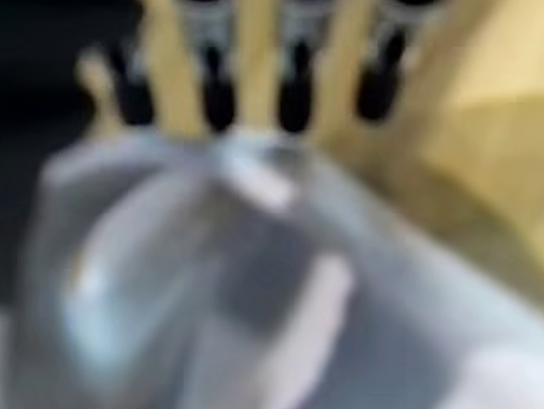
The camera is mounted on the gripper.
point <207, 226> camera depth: 18.0 cm
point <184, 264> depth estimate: 17.8 cm
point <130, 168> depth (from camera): 17.1 cm
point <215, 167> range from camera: 17.7 cm
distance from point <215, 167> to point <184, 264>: 3.3 cm
